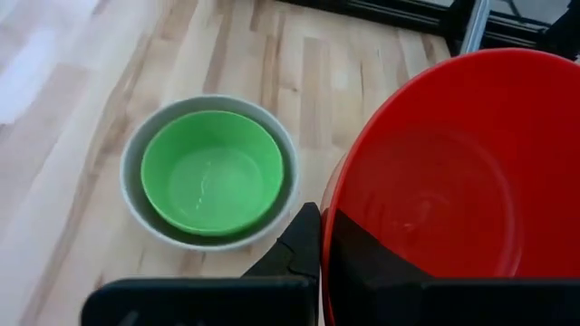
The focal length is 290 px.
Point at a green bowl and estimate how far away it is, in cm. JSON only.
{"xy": [212, 168], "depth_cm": 31.4}
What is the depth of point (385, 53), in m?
0.495
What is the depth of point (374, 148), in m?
0.120
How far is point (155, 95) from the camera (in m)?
0.363
